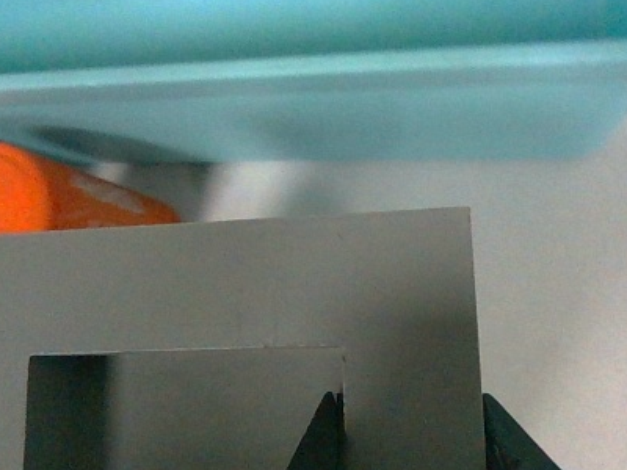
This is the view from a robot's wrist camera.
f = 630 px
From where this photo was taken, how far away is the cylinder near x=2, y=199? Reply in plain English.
It's 18.4 centimeters away.
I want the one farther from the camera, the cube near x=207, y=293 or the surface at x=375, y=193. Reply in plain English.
Farther: the surface at x=375, y=193
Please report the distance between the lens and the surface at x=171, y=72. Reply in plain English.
Its depth is about 14.7 centimeters.
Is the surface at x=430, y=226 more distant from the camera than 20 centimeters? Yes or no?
no
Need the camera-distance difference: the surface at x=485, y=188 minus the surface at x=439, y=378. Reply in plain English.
By about 13.5 centimeters.
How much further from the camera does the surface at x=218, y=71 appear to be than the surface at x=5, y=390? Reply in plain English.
That's about 4.5 centimeters.
